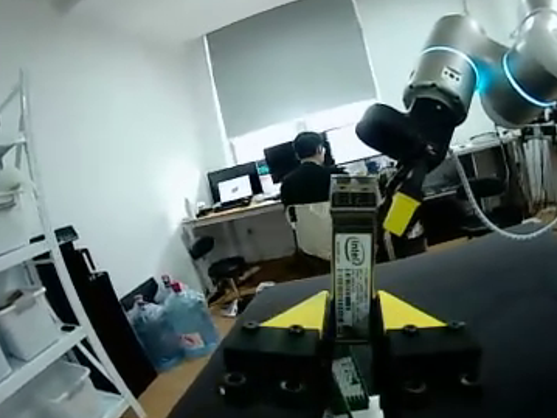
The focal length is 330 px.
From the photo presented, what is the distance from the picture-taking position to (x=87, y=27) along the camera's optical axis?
201.6cm

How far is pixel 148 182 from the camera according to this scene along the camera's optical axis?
263.8cm

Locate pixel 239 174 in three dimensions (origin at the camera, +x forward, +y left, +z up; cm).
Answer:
(323.8, 39.1, 33.2)

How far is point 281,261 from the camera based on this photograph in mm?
3346

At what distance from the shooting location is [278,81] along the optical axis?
3058mm

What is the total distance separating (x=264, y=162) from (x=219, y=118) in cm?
71.5

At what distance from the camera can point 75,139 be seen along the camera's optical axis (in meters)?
1.960

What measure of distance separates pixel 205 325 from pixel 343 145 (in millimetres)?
1994

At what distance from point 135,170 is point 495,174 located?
9.948ft

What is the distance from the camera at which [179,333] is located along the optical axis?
1.917 m

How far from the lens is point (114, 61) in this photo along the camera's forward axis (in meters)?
2.337

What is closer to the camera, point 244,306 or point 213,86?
point 244,306

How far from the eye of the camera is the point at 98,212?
2.094m

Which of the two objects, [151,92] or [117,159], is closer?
[117,159]

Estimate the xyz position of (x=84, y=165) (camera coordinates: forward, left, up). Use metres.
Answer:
(2.025, 1.407, 0.255)

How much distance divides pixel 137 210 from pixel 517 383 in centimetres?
261.9

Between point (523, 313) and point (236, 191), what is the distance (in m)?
3.004

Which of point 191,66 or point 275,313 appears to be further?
point 191,66

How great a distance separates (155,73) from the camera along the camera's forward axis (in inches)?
112.39

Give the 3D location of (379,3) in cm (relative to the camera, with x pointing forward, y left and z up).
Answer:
(257.7, -89.0, 196.8)

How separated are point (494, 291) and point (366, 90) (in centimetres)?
271.9

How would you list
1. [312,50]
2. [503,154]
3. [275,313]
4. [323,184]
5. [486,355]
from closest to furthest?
[486,355], [275,313], [323,184], [503,154], [312,50]

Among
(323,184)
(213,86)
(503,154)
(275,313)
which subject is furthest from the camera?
(213,86)
